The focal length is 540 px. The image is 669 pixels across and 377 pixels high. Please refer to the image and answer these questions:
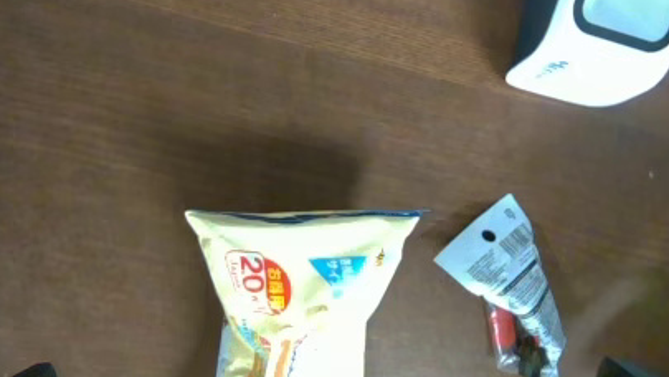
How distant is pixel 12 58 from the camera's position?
317mm

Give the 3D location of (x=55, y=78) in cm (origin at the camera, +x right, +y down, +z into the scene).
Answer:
(-16.8, -6.6, 32.2)

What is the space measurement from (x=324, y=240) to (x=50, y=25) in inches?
8.26

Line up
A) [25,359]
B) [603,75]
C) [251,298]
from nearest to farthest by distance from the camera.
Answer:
1. [251,298]
2. [25,359]
3. [603,75]

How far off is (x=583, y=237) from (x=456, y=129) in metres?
0.127

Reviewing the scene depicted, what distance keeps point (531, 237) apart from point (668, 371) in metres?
0.168

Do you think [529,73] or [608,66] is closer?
[608,66]

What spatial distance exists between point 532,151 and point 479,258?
94 mm

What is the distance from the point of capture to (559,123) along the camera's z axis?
0.393m

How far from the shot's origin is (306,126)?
0.353m

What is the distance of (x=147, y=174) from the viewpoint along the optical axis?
332 millimetres

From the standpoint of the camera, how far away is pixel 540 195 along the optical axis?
38.9 cm

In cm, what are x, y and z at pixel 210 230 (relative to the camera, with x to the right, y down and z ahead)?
(-6.3, 2.1, 27.0)

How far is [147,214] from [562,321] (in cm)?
30.1

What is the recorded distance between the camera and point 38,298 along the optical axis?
31.7cm

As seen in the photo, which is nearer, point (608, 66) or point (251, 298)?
point (251, 298)

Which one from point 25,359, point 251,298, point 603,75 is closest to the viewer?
point 251,298

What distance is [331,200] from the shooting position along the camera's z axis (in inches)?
14.01

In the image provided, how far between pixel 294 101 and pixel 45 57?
0.499 ft

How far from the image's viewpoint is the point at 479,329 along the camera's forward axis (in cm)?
37.8

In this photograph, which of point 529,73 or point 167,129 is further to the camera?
point 529,73

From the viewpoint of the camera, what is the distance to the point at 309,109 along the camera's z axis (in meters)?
0.354

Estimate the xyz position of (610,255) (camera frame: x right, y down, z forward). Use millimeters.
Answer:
(207, 50, 400)
